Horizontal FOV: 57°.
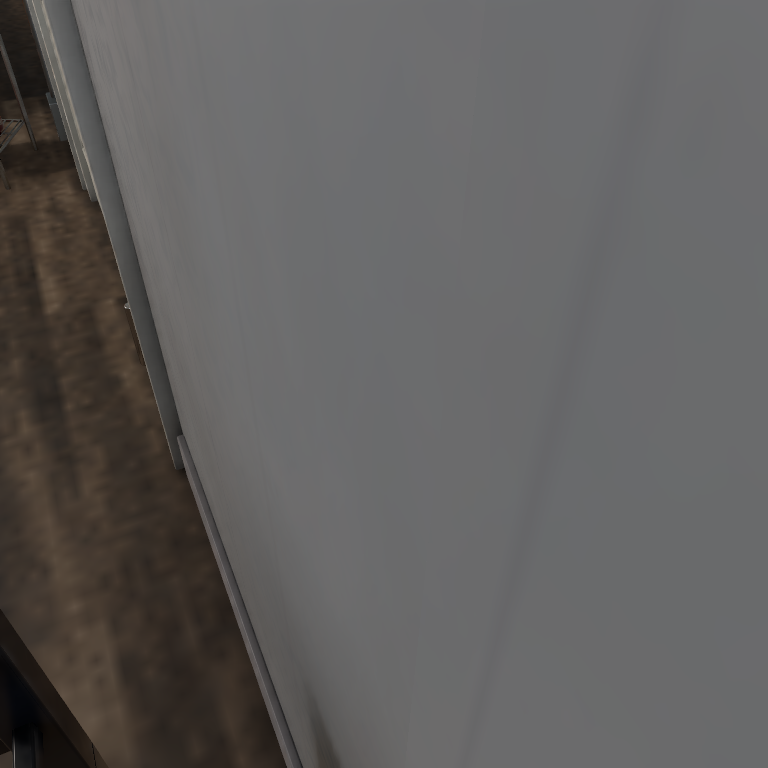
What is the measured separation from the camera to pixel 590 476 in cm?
9.5

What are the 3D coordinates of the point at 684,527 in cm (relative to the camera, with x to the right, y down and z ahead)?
(3.4, 1.6, 8.0)

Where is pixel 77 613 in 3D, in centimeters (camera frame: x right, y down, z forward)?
(-43.1, 32.3, 99.9)

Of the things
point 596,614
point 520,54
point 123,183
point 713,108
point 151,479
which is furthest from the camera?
point 151,479

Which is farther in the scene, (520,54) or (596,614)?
(596,614)

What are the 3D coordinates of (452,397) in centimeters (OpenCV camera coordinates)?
(1.2, 0.2, 12.9)

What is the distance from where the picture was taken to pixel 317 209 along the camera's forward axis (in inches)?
6.69

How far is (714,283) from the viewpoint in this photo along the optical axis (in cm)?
6.6

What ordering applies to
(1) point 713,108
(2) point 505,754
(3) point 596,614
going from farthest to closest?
(2) point 505,754 > (3) point 596,614 > (1) point 713,108

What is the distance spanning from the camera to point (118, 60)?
0.472m

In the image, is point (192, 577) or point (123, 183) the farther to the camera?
point (192, 577)

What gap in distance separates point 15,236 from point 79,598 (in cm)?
105.6

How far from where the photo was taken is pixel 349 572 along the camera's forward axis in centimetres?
25.6

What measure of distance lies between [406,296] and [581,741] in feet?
0.274

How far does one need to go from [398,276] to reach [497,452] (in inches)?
1.57

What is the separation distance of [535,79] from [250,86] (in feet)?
0.434

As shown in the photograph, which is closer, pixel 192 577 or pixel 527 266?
pixel 527 266

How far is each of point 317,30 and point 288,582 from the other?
1.144 feet

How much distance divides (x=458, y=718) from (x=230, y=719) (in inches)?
32.26

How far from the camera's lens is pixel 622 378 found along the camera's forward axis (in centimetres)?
8.3

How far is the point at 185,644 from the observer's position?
3.178 feet

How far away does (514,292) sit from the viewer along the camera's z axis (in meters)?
0.099

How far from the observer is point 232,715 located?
901 mm
